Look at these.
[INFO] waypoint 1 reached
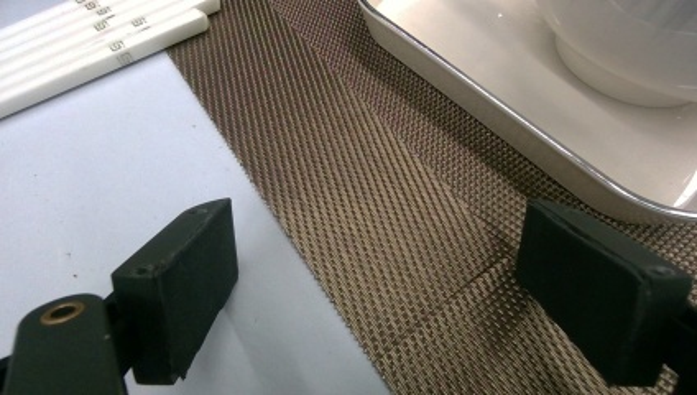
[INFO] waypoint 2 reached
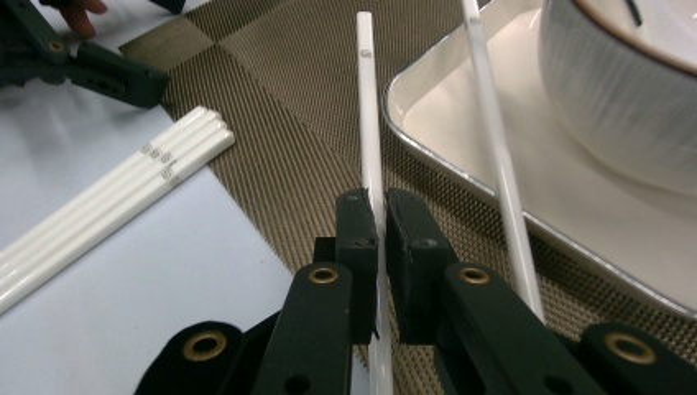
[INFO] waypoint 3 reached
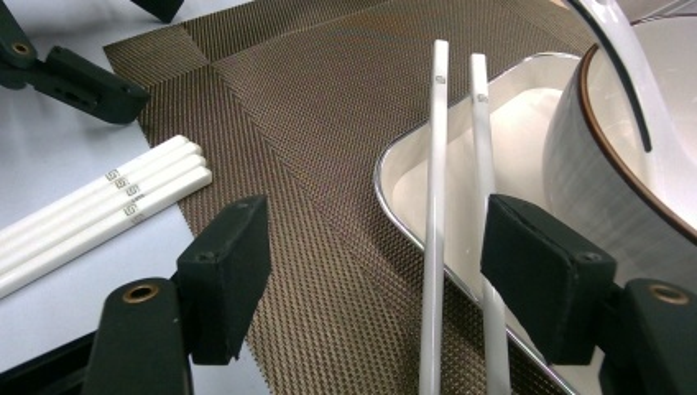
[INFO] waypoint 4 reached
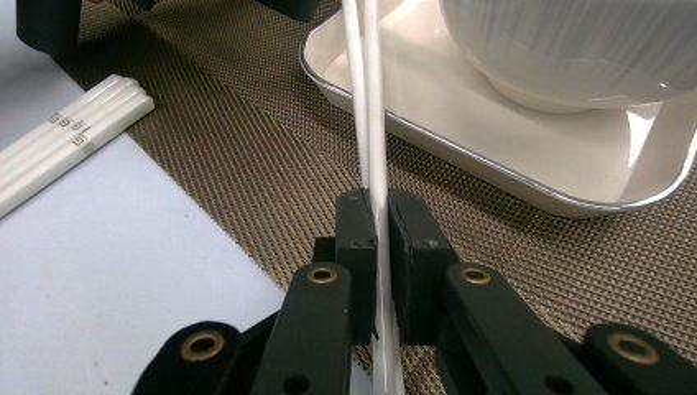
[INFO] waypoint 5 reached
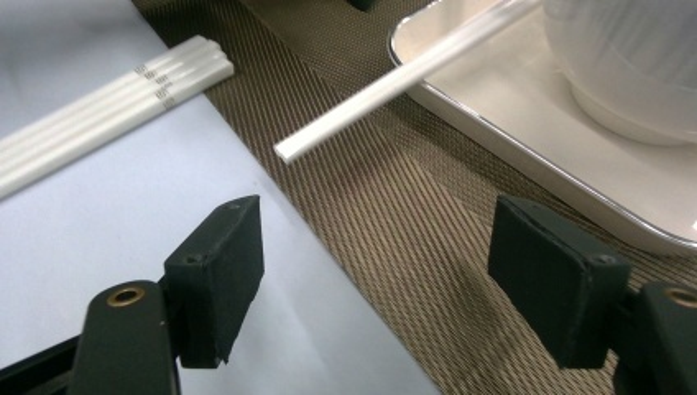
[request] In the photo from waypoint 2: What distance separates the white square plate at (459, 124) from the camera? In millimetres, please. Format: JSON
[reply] {"answer_mm": 162}
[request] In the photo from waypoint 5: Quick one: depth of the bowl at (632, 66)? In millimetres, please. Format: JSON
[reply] {"answer_mm": 102}
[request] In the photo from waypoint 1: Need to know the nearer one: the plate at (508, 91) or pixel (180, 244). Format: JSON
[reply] {"answer": "pixel (180, 244)"}
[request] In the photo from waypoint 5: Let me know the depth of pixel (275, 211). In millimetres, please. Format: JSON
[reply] {"answer_mm": 132}
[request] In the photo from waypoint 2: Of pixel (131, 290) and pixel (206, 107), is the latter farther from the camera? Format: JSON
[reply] {"answer": true}
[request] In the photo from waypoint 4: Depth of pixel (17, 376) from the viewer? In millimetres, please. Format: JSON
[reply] {"answer_mm": 110}
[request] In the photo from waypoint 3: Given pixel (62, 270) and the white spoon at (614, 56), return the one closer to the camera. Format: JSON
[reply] {"answer": "white spoon at (614, 56)"}
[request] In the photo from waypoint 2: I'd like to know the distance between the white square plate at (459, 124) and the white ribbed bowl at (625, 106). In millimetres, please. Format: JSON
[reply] {"answer_mm": 73}
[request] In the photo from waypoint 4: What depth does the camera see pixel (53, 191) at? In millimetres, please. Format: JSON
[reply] {"answer_mm": 146}
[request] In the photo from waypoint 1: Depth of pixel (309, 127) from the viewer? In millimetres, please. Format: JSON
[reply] {"answer_mm": 125}
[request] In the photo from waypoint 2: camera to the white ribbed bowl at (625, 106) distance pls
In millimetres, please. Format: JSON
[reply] {"answer_mm": 93}
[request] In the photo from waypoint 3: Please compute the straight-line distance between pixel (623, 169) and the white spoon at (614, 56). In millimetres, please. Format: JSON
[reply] {"answer_mm": 46}
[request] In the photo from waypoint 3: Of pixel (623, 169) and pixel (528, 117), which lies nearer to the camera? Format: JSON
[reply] {"answer": "pixel (623, 169)"}
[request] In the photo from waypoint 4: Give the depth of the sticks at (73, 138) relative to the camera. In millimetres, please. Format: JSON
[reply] {"answer_mm": 152}
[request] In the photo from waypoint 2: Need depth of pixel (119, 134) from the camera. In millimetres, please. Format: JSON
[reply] {"answer_mm": 189}
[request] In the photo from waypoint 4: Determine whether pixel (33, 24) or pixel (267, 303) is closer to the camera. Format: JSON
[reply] {"answer": "pixel (267, 303)"}
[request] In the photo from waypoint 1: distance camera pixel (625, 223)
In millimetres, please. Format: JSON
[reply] {"answer_mm": 108}
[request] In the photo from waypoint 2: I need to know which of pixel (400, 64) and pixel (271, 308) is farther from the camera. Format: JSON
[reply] {"answer": "pixel (400, 64)"}
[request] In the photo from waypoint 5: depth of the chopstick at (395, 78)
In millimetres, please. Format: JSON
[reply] {"answer_mm": 132}
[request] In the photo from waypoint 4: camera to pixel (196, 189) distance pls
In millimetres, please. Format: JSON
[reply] {"answer_mm": 142}
